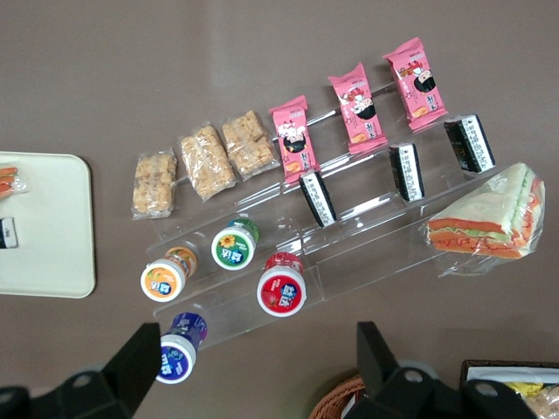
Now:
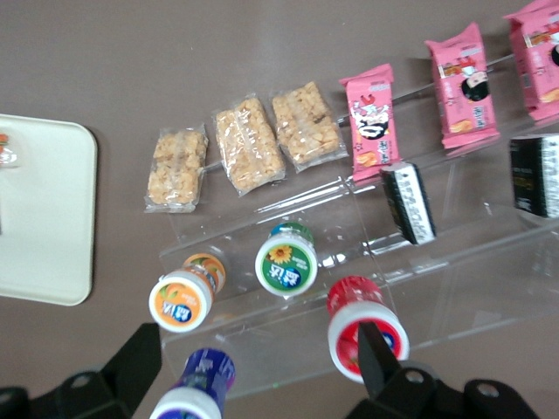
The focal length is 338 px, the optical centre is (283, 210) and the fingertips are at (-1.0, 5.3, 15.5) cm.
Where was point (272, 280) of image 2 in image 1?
[223, 260]
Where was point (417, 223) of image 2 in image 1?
[321, 212]
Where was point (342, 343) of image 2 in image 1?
[265, 293]
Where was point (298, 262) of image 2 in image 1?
[240, 245]
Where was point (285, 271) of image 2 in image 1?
[232, 252]
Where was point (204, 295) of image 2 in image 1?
[179, 274]
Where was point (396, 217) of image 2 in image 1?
[310, 209]
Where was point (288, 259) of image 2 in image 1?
[233, 244]
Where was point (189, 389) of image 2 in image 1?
[172, 335]
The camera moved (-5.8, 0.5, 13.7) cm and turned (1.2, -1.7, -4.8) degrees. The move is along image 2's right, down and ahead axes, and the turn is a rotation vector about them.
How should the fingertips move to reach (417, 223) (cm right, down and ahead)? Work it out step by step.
In image 1: (321, 212)
Lens distortion: small
Corrected for the turn = (321, 212) rotated by (-1.2, 1.7, 4.8) degrees = (331, 223)
Parallax in x = 331 - 417 = -86 px
Pixels from centre = 331 - 283 = 48 px
Depth = (focal length · move right - pixels from centre · move ahead) / parallax = (338 · (-5.8) - 48 · 13.7) / (-86) = (-1960.4 - 657.6) / (-86) = -2618 / (-86) = 30.4 cm
Right of the camera = (x - centre x) · depth / focal length = (417 - 283) · 30.4 / 338 = 12.1 cm
Down from the camera = (y - centre y) · depth / focal length = (223 - 210) · 30.4 / 338 = 1.2 cm
Offset = (right, down, depth) - fingertips = (12.1, 1.2, 30.4) - (-1.0, 5.3, 15.5) = (13.1, -4.1, 14.9) cm
If I closed now, would that point be between the fingertips? no
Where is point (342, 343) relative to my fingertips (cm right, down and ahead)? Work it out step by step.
In image 1: (265, 293)
Lens distortion: small
Corrected for the turn = (265, 293) rotated by (-1.2, 1.7, 4.8) degrees = (268, 299)
Parallax in x = 268 - 342 = -74 px
Pixels from centre = 268 - 283 = -15 px
Depth = (focal length · move right - pixels from centre · move ahead) / parallax = (338 · (-5.8) - (-15) · 13.7) / (-74) = (-1960.4 - (-205.5)) / (-74) = -1754.9 / (-74) = 23.7 cm
Right of the camera = (x - centre x) · depth / focal length = (342 - 283) · 23.7 / 338 = 4.1 cm
Down from the camera = (y - centre y) · depth / focal length = (343 - 210) · 23.7 / 338 = 9.3 cm
Offset = (right, down, depth) - fingertips = (4.1, 9.3, 23.7) - (-1.0, 5.3, 15.5) = (5.1, 4.0, 8.2) cm
If I closed now, would that point be between the fingertips? no
